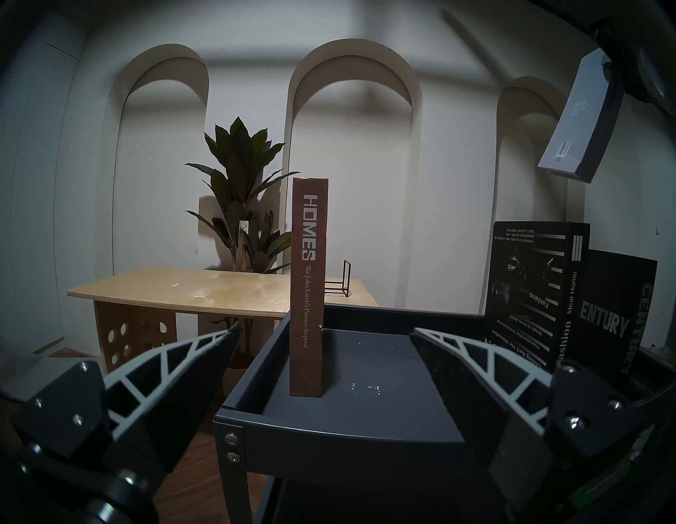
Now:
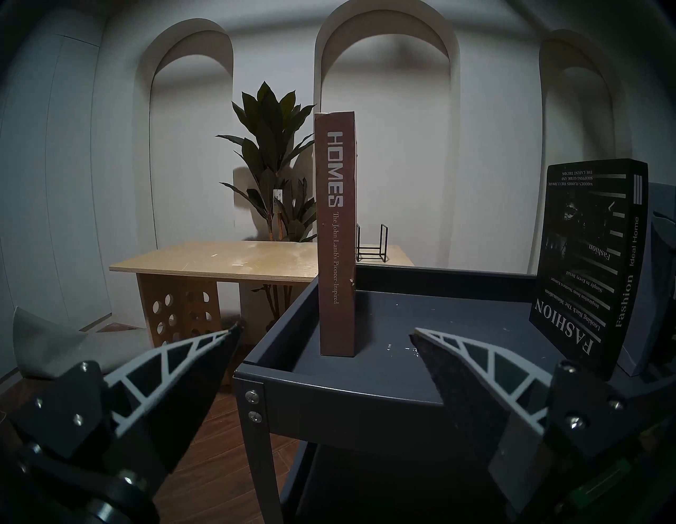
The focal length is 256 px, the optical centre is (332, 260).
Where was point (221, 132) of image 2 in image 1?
[191, 161]
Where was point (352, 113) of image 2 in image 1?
[326, 180]
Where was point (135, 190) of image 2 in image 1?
[96, 210]
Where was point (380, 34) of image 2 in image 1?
[350, 79]
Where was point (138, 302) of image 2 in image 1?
[93, 330]
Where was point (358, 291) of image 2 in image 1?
[324, 330]
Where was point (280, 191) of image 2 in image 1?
[246, 223]
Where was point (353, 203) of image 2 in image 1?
[324, 258]
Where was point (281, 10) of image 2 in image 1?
[259, 46]
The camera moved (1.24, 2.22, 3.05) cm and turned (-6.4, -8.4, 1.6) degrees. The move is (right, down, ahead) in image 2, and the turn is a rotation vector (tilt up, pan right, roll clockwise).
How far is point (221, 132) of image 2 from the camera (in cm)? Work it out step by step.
Same point in image 1: (191, 161)
Lens distortion: too large to triangulate
Depth ≈ 161.7 cm
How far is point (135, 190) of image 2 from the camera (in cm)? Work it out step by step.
Same point in image 1: (96, 210)
Lens distortion: too large to triangulate
Depth ≈ 162.7 cm
